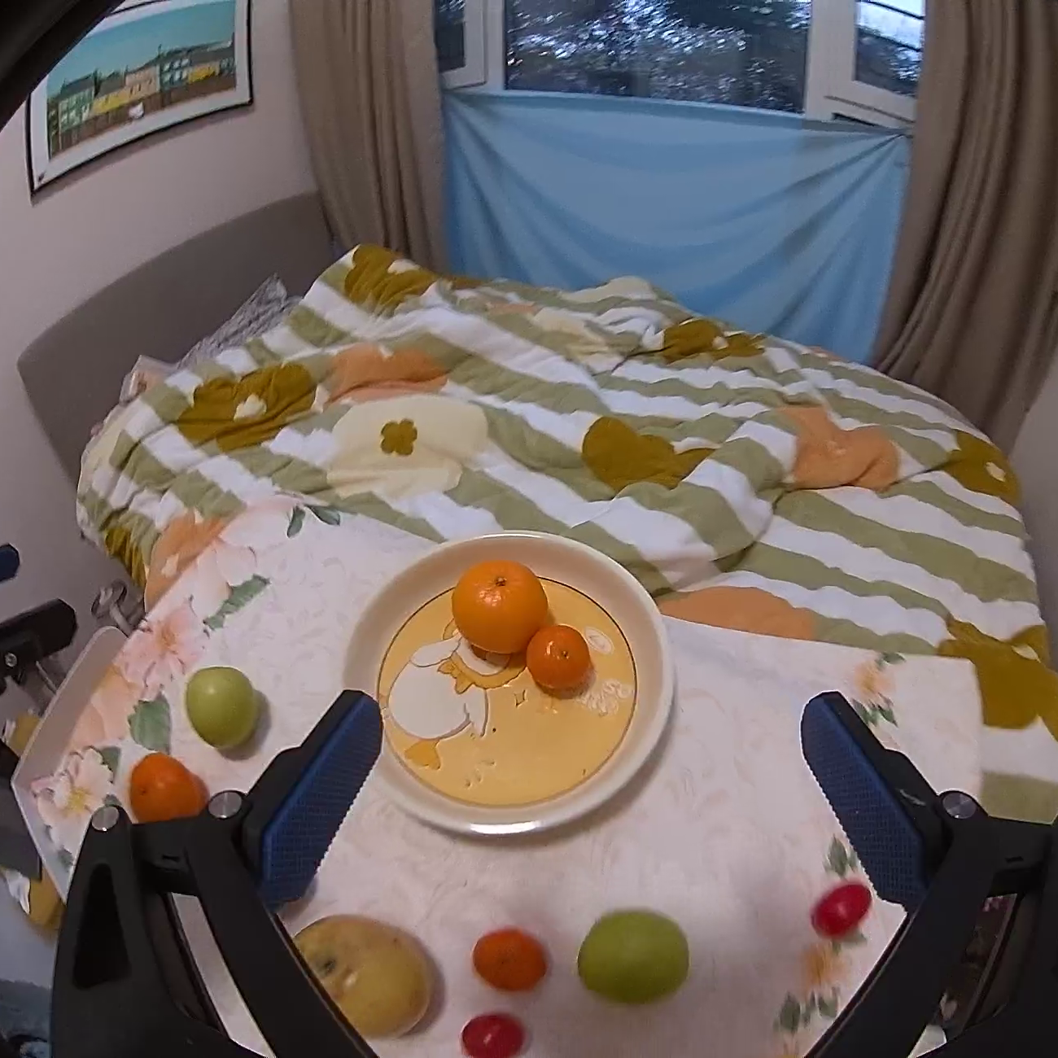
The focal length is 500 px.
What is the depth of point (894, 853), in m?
0.061
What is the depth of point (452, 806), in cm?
23.8
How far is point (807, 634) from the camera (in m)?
0.490
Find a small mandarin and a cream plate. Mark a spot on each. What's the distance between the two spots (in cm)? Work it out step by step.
Small mandarin: at (557, 657), depth ≈ 28.0 cm
Cream plate: at (653, 652), depth ≈ 29.3 cm
Offset across the image ≈ 5.6 cm
Depth offset = 29.3 − 28.0 = 1.3 cm
Total distance = √(offset across the image² + depth offset²) = √(5.6² + 1.3²) = 5.7 cm
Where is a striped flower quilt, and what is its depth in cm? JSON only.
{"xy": [588, 424], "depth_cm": 73.2}
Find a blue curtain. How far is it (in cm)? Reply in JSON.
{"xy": [670, 204], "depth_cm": 111.2}
